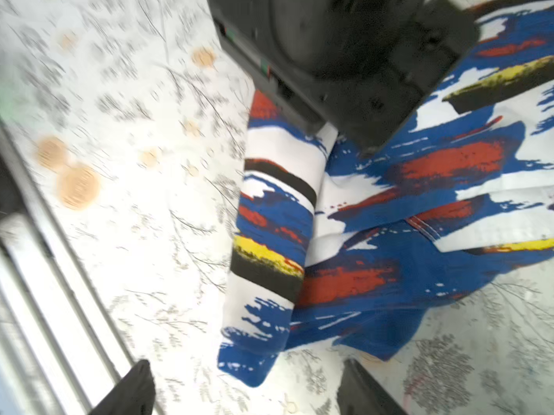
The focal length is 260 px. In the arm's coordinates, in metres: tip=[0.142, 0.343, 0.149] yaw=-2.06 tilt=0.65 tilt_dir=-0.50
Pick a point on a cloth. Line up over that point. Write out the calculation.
Cloth: pixel (492, 186)
Spot straight below the gripper: (247, 335)
Offset right in the picture ≈ 0.199 m
Offset up in the picture ≈ 0.103 m
Picture right, in the arm's axes = (cos(yaw), sin(yaw)) = (cos(-2.06), sin(-2.06)) = (-0.470, -0.883)
Picture up, in the arm's axes = (-sin(yaw), cos(yaw)) = (0.883, -0.470)
Move = offset right · picture right + offset up · picture up = 0.199 · (-0.470, -0.883) + 0.103 · (0.883, -0.470) = (-0.003, -0.224) m
New position = tip + move = (0.142, 0.343) + (-0.003, -0.224) = (0.139, 0.119) m
Distance to move = √((-0.003)² + (-0.224)²) = 0.224 m
Lined up before moving (within 0.02 m)? 0.224 ≥ 0.02, so no
